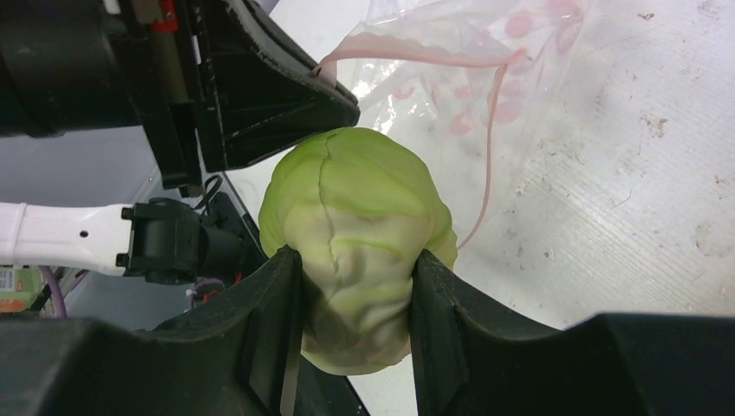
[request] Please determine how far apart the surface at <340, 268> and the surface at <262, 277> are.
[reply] roughly 26 mm
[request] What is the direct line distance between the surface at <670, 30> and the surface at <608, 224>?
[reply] Roughly 162 mm.
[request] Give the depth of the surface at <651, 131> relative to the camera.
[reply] It's about 286 mm away.
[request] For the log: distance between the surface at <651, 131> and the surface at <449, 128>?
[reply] Roughly 165 mm in a straight line.
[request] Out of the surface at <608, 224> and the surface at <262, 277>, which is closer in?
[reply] The surface at <262, 277> sits closer.
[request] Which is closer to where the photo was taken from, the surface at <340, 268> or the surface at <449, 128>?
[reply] Should be the surface at <340, 268>.
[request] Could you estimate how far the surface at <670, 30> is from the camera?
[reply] Close to 294 mm.
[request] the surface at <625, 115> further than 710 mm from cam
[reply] No
